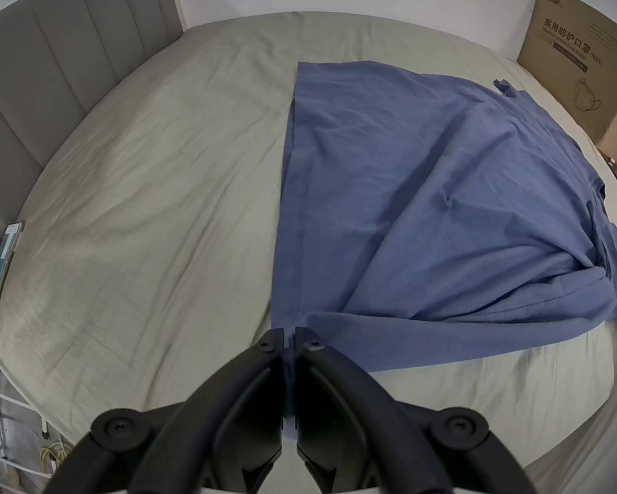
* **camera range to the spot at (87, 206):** 19.5 centimetres
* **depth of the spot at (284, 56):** 34.2 centimetres
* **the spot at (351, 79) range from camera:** 28.4 centimetres
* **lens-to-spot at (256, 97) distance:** 27.1 centimetres
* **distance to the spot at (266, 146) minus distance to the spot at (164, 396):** 10.2 centimetres
